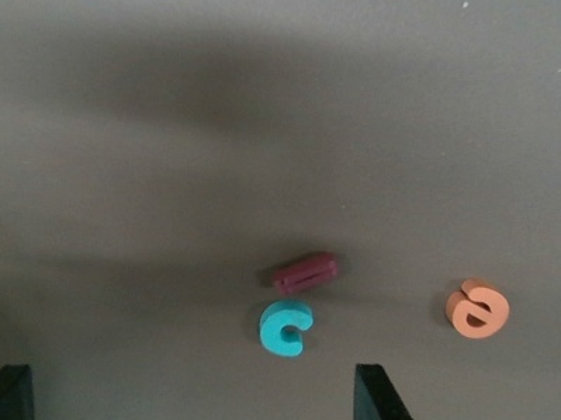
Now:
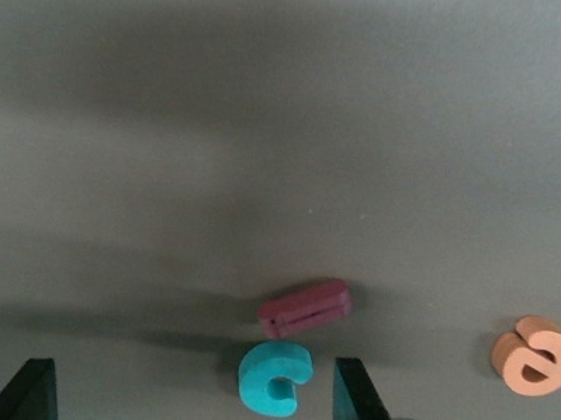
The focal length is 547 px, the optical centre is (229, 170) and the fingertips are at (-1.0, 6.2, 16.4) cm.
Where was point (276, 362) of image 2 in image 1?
[286, 313]
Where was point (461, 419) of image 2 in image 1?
[425, 358]
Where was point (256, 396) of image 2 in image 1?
[272, 340]
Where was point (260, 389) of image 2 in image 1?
[275, 335]
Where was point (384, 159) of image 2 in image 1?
[357, 164]
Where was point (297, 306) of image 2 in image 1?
[299, 271]
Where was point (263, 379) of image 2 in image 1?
[277, 327]
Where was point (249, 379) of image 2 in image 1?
[267, 327]
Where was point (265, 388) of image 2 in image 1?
[278, 334]
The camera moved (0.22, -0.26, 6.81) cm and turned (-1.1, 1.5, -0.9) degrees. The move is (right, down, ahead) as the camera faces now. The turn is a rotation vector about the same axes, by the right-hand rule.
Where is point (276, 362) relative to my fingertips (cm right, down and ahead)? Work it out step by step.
Same point in image 1: (286, 313)
Lens distortion: small
With the camera's turn undone = (286, 313) rotated by (1.1, -1.5, 0.9) degrees = (269, 302)
Disparity in y = 302 - 362 = -60 px
Pixels from centre = 302 - 170 = 132 px
Depth = (focal length * move down - pixels from centre * move ahead) / disparity = (547 * (-0.26) - 132 * 6.81) / (-60) = (-142.22 - 898.92) / (-60) = -1041.14 / (-60) = 17.4 cm
Right of the camera = (x - centre x) * depth / focal length = (276 - 229) * 17.4 / 547 = 1.5 cm
Down from the camera = (y - centre y) * depth / focal length = (362 - 170) * 17.4 / 547 = 6.1 cm
From the fingertips = (right, down, depth) - fingertips = (1.5, 6.1, 17.4) - (-1.0, 6.2, 16.4) = (2.5, -0.1, 1.0) cm
Between the fingers? maybe
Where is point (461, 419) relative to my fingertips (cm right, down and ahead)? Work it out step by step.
Same point in image 1: (425, 358)
Lens distortion: small
With the camera's turn undone = (425, 358) rotated by (1.1, -1.5, 0.9) degrees = (405, 348)
Disparity in y = 348 - 419 = -71 px
Pixels from centre = 348 - 170 = 178 px
Depth = (focal length * move down - pixels from centre * move ahead) / disparity = (547 * (-0.26) - 178 * 6.81) / (-71) = (-142.22 - 1212.18) / (-71) = -1354.4 / (-71) = 19.1 cm
Right of the camera ~ 8.2 cm
Down from the camera ~ 8.8 cm
From the fingertips = (right, down, depth) - fingertips = (8.2, 8.8, 19.1) - (-1.0, 6.2, 16.4) = (9.2, 2.6, 2.7) cm
Between the fingers? no
